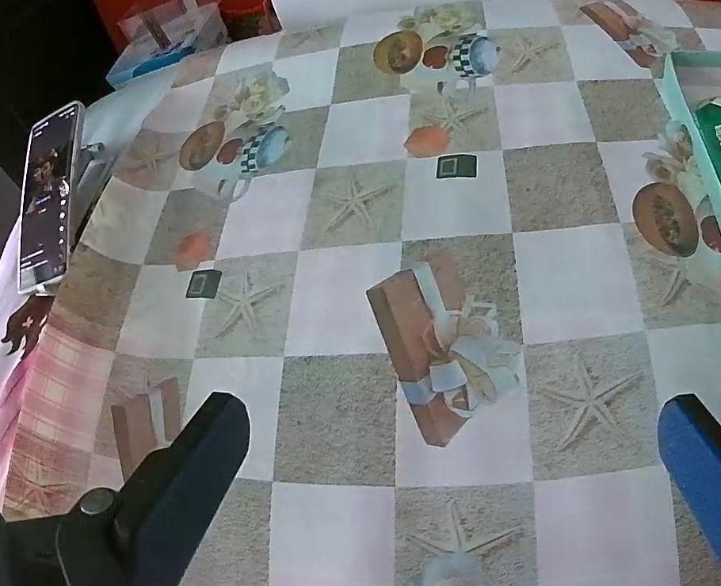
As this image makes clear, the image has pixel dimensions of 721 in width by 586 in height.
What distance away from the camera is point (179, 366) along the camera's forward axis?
27.3cm

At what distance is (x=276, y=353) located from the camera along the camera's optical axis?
26.0 cm

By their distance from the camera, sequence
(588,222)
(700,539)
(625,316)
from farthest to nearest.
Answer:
(588,222) > (625,316) > (700,539)

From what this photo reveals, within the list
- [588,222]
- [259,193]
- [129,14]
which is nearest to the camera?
[588,222]

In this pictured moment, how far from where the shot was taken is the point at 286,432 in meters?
0.236

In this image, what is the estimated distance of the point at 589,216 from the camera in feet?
0.805

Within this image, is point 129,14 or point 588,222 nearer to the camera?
point 588,222

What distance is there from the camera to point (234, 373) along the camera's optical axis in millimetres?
261

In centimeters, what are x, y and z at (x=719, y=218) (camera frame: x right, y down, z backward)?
(19.4, -3.9, -21.2)

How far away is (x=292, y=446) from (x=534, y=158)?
0.215 metres

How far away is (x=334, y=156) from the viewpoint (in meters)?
0.321

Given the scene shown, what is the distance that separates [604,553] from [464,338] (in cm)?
12.2

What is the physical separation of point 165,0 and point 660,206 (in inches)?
24.57

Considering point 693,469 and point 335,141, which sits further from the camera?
point 335,141

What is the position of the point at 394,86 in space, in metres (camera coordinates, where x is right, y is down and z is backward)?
(0.022, -0.153, -0.340)

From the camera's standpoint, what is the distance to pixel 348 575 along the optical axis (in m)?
0.194

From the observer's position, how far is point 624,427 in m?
0.189

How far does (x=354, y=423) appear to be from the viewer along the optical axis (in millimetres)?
228

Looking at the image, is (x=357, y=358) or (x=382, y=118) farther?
(x=382, y=118)

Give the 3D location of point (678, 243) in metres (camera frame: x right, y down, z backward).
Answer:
(0.170, -0.025, -0.221)

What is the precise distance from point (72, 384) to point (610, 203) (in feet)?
1.123

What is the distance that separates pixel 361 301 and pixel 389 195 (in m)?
0.073
